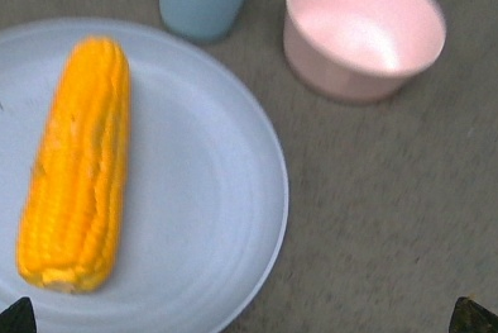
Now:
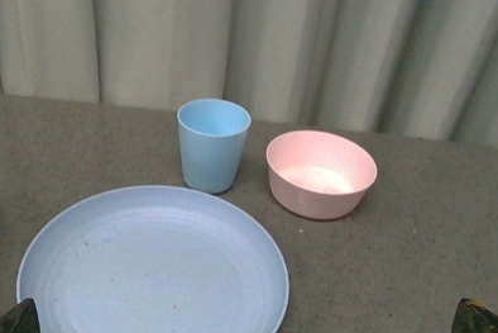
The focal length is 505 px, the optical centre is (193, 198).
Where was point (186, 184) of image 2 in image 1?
[162, 21]
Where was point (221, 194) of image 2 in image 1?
[211, 45]
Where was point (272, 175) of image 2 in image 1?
[289, 24]
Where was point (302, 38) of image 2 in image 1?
out of view
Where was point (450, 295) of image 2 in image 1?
out of view
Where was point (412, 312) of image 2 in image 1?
[446, 258]
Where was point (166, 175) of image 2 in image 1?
[135, 1]
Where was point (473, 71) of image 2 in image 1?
out of view
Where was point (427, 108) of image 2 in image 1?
out of view
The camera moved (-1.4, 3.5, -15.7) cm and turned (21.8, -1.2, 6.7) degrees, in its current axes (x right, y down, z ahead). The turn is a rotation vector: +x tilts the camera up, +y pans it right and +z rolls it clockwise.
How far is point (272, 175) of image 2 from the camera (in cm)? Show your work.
In image 1: (289, 24)
Lens distortion: small
Corrected for the turn = (289, 24) rotated by (-21.8, 1.2, -6.7) degrees = (285, 212)
Shift in y = 212 - 175 = 37 px
Pixels from centre = 212 - 198 = 14 px
Depth = (focal length * move down - pixels from centre * move ahead) / shift = (505 * 3.5 - 14 * (-15.7)) / 37 = (1767.5 - (-219.8)) / 37 = 1987.3 / 37 = 53.7 cm
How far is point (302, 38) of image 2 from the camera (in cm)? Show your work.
In image 1: out of view, so can't triangulate
Estimated depth ≈ 64.0 cm
